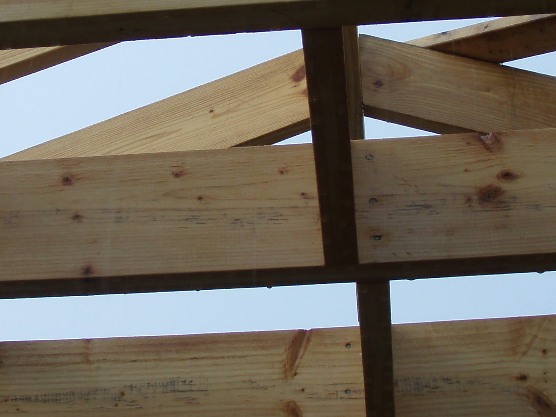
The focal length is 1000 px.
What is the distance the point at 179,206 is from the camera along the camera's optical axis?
210 centimetres

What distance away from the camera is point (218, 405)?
2.47m

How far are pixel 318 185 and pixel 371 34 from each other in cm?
214

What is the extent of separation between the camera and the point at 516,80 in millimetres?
3716

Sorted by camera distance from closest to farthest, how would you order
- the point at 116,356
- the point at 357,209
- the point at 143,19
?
the point at 143,19, the point at 357,209, the point at 116,356

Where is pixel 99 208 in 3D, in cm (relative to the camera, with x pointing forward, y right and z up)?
(213, -38, 0)

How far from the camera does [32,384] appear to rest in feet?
8.29

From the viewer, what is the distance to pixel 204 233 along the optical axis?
2.07 metres

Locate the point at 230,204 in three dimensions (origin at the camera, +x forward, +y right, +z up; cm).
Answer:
(210, -10, 1)

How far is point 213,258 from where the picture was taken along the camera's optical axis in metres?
2.04

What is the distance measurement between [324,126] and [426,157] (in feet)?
1.78

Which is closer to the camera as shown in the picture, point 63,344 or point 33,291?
point 33,291

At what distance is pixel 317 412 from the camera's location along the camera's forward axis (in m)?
2.44

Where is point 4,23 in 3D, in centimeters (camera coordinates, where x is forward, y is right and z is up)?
(139, -39, 26)

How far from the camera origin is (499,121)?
12.0ft

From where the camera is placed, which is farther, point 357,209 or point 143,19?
point 357,209

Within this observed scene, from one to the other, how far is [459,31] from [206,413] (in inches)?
76.9

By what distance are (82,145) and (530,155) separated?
71.6 inches

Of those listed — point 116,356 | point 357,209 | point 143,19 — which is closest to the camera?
point 143,19

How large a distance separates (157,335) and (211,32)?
130 cm

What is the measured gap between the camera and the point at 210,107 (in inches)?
140

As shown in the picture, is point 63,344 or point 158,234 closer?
point 158,234

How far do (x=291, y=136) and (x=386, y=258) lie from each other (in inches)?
74.6
